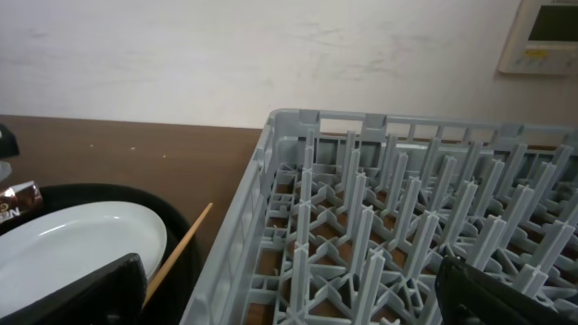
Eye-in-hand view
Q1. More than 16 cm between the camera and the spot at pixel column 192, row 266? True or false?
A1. true

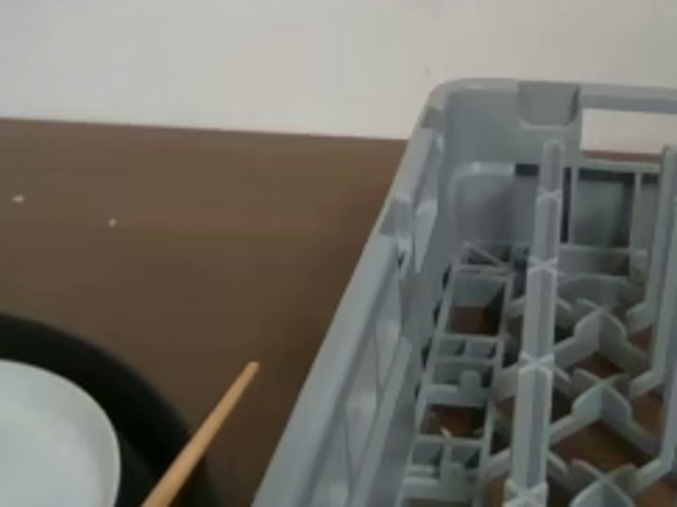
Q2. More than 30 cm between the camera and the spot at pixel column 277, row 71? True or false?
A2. true

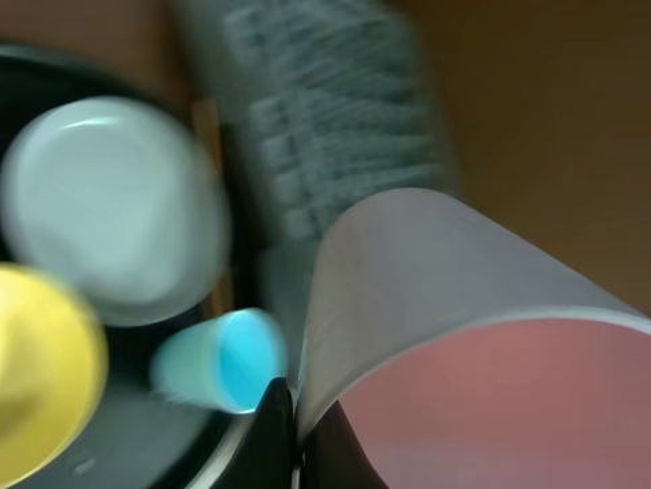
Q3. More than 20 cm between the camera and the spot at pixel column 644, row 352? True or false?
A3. false

